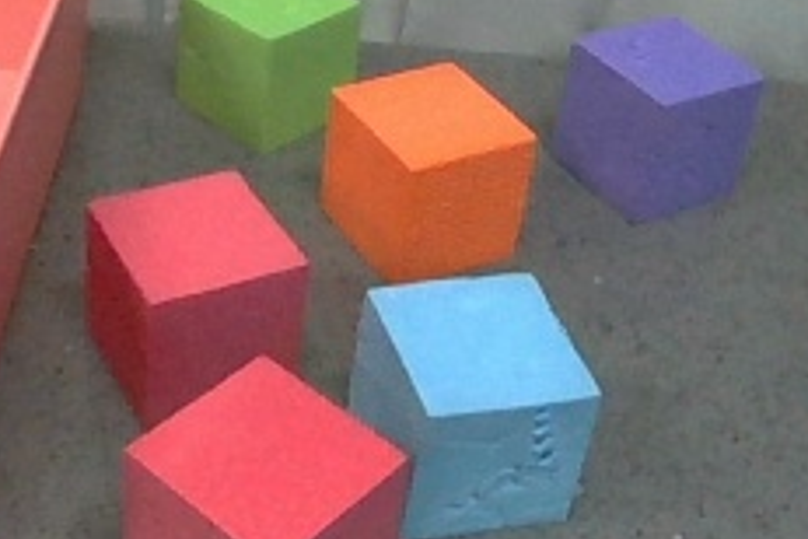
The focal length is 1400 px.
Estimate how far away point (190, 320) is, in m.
0.463
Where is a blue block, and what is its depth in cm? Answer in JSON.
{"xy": [477, 383], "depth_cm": 42.9}
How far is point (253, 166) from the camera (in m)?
0.633
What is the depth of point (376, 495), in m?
0.398
